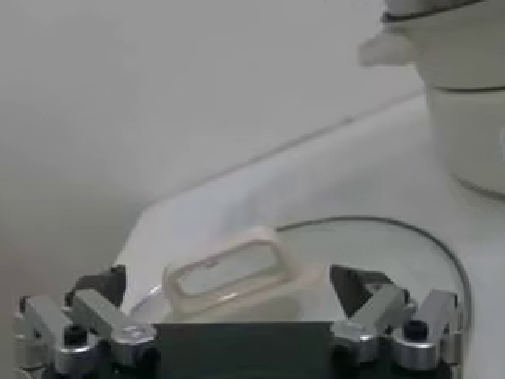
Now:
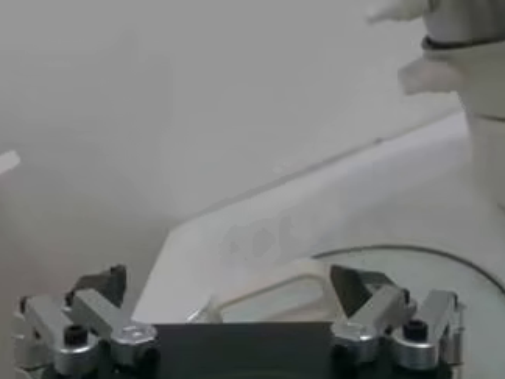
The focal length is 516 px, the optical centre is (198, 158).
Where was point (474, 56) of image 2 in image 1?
[427, 26]
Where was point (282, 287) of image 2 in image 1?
[239, 255]
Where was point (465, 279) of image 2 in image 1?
[420, 249]
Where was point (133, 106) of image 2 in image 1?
[105, 85]
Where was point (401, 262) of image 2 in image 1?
[361, 233]
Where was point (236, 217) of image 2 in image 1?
[207, 195]
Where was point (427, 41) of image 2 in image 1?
[386, 15]
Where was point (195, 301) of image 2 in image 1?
[161, 275]
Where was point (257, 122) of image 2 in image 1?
[230, 101]
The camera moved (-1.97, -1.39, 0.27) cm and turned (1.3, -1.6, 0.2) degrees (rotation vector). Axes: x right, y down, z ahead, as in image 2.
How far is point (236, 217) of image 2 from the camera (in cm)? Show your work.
Match in image 1: (207, 195)
Lens distortion: small
With the camera's turn undone = (207, 195) rotated by (-1.3, 1.6, -0.2) degrees = (222, 207)
Shift in x = 222 - 236 = -14 px
Pixels from centre = 222 - 198 = 24 px
Depth = (focal length * move right - pixels from centre * move ahead) / shift = (516 * (-1.97) - 24 * 0.27) / (-14) = (-1016.52 - 6.48) / (-14) = -1023 / (-14) = 73.1 cm
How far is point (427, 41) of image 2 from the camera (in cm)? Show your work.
Match in image 1: (386, 15)
Lens distortion: small
With the camera's turn undone = (386, 15) rotated by (-1.3, 1.6, -0.2) degrees = (401, 25)
Shift in x = 401 - 427 = -26 px
Pixels from centre = 401 - 198 = 203 px
Depth = (focal length * move right - pixels from centre * move ahead) / shift = (516 * (-1.97) - 203 * 0.27) / (-26) = (-1016.52 - 54.81) / (-26) = -1071.33 / (-26) = 41.2 cm
